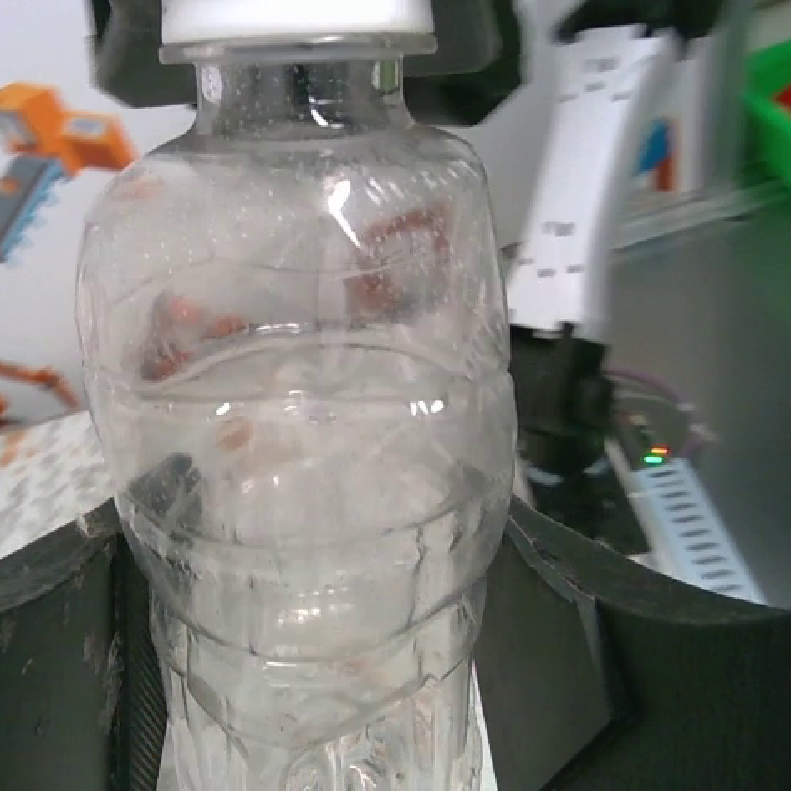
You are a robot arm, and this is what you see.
Would the white cap located at 198,14 sit on the right once the photo is rotated through 180 degrees?
=> yes
If this image were a map with north pointing down, which of the bottle located at 295,330 or the white cap located at 198,14 would lie further north?
=> the bottle
